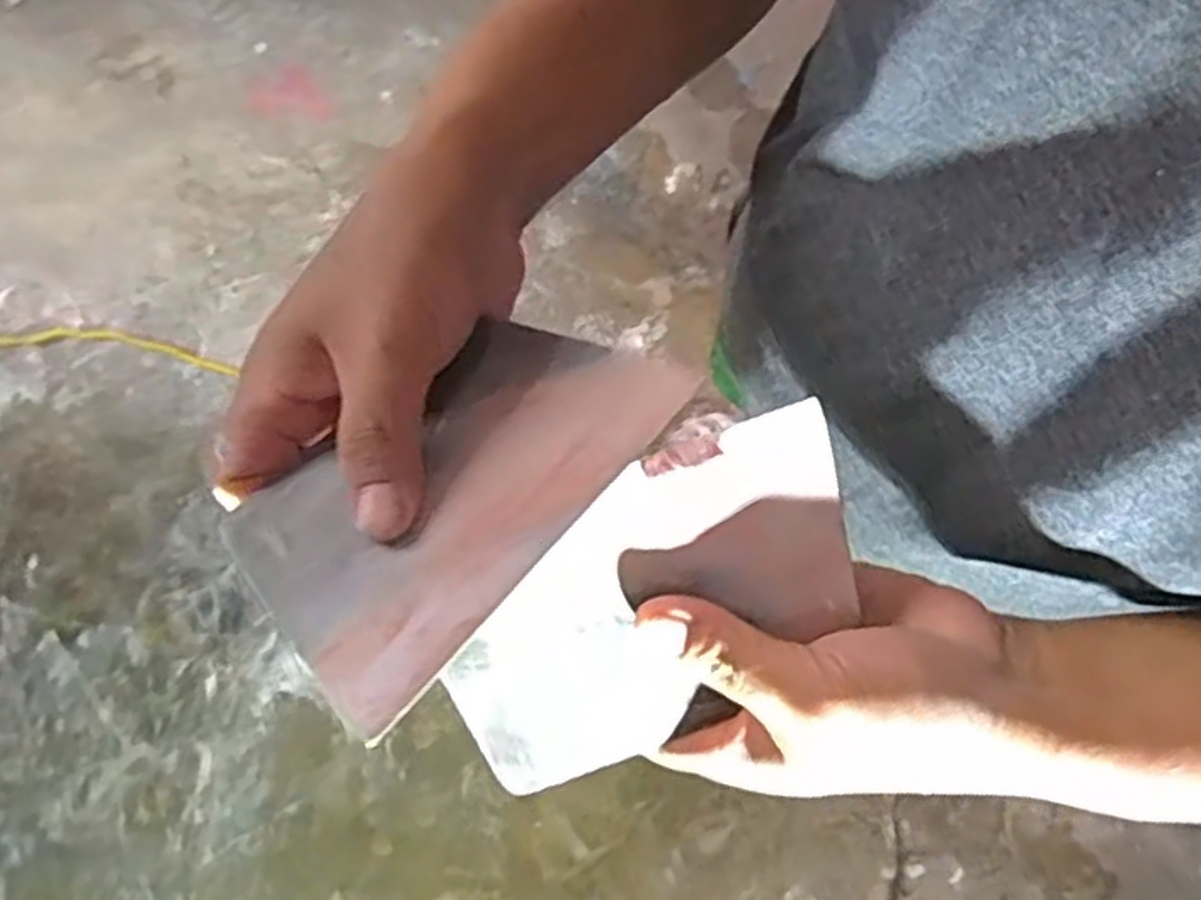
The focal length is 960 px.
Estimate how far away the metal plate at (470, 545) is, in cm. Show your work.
Endpoints: (681, 365), (343, 728)
True size ≈ 15.5 cm
Apparent size = √((681 − 343)² + (728 − 365)²) = 496 px
Depth = focal length × true size ÷ apparent size = 960 × 15.5 ÷ 496 = 30.0 cm
